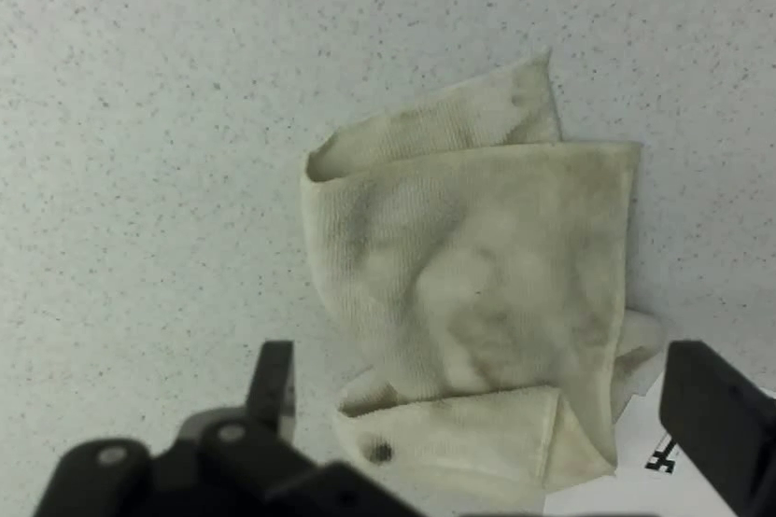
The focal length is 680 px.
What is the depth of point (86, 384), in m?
0.36
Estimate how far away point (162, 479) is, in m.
0.11
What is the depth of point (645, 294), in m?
0.35
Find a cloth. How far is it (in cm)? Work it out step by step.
Location: (466, 210)
Edge pixels: (455, 86), (520, 496)
Span in pixels = √((520 - 455)² + (496 - 86)²) = 415 px
Actual span ≈ 20.5 cm
Depth = focal length · actual span / span in pixels = 680 · 20.5 / 415 = 33.6 cm
